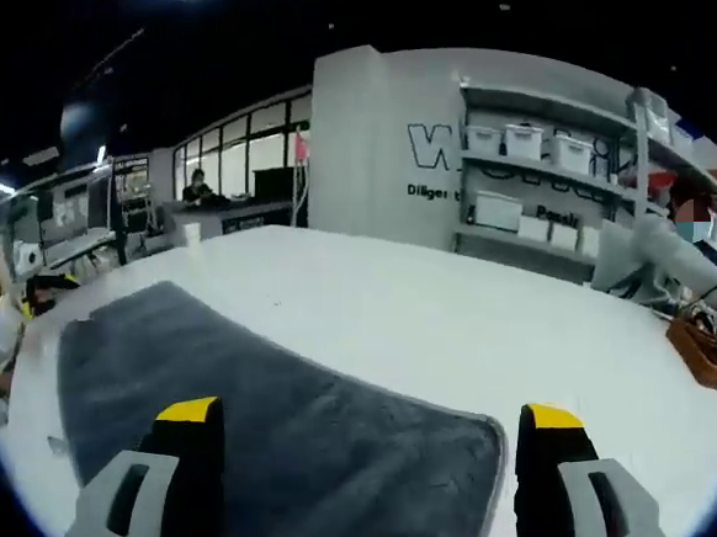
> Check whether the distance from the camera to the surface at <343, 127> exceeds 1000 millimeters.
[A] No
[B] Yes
B
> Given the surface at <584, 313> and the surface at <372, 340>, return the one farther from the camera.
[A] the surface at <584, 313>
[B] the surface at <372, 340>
A
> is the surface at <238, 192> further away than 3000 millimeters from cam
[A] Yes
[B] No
A
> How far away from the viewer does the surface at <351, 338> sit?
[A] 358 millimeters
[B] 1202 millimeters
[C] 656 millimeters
A
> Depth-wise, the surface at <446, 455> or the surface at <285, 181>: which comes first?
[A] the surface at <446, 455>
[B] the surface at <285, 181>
A
